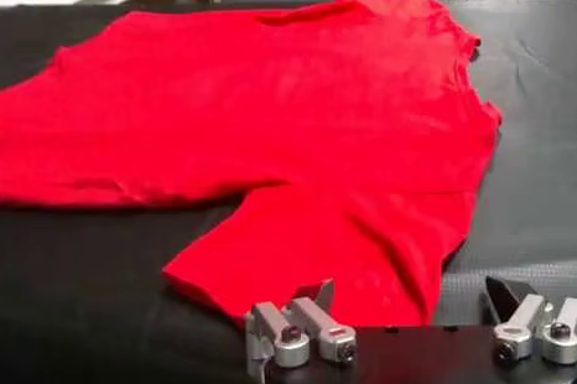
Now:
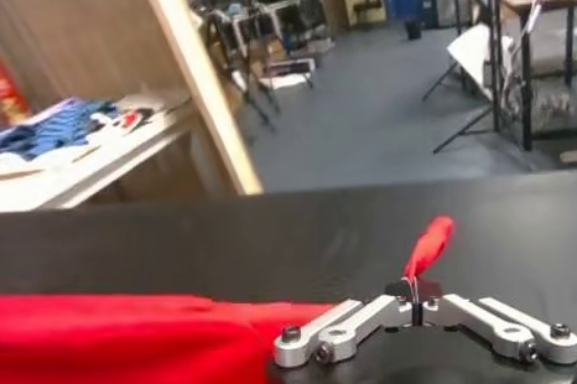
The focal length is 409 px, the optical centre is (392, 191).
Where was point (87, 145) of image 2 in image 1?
out of view
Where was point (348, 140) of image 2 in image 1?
hidden
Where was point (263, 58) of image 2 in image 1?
out of view
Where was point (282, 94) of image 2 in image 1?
out of view
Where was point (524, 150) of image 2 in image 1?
hidden
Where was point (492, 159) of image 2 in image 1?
hidden
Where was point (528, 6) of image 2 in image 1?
out of view
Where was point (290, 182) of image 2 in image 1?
hidden
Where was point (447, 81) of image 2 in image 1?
out of view
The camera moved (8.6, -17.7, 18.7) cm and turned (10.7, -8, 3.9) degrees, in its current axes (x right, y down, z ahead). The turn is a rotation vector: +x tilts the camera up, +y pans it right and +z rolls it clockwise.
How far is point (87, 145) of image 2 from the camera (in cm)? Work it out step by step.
In image 1: out of view, so can't triangulate
Estimated depth: about 84.3 cm
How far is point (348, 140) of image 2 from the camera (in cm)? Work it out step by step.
In image 1: hidden, so can't triangulate
Estimated depth: about 283.9 cm
